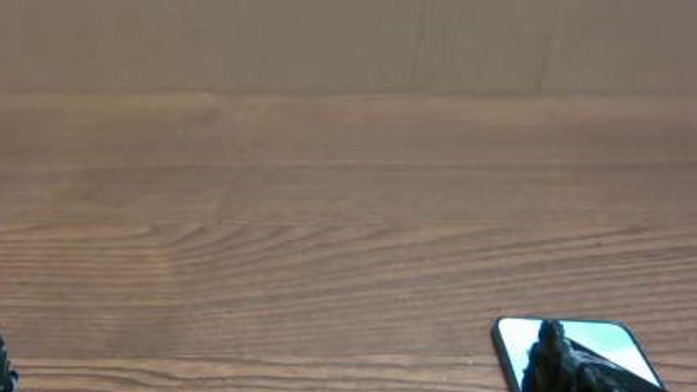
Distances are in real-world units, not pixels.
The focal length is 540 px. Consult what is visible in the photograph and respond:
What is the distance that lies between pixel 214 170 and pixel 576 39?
16.83 inches

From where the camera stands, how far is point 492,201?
0.451 metres

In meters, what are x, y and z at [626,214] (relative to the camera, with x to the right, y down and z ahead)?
(0.213, 0.013, 0.451)

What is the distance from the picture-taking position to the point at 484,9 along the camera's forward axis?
590 millimetres

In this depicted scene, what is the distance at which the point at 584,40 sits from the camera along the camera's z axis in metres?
0.624

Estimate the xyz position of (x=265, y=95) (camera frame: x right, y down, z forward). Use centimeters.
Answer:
(-9.3, -11.1, 59.3)

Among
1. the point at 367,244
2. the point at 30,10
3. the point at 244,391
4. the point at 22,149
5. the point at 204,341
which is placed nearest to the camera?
the point at 244,391

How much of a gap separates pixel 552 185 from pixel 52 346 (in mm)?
396

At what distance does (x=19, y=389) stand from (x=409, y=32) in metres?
0.489

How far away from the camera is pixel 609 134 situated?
571 mm

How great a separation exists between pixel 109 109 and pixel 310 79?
222mm

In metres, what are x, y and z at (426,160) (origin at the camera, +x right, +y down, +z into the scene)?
(0.067, -0.032, 0.498)

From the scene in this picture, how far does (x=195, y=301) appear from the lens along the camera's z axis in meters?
0.328

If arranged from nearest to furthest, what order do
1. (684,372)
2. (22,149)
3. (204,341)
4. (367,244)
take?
(204,341), (684,372), (367,244), (22,149)

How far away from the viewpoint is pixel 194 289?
13.24 inches

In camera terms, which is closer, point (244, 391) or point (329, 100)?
point (244, 391)

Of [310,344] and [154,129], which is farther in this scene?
[154,129]

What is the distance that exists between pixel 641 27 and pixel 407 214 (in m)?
0.392

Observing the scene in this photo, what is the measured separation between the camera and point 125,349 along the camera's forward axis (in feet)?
0.960

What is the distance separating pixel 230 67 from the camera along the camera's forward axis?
584 millimetres

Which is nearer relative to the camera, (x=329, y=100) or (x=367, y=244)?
(x=367, y=244)

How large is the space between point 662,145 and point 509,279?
287mm

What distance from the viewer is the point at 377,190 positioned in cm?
44.9
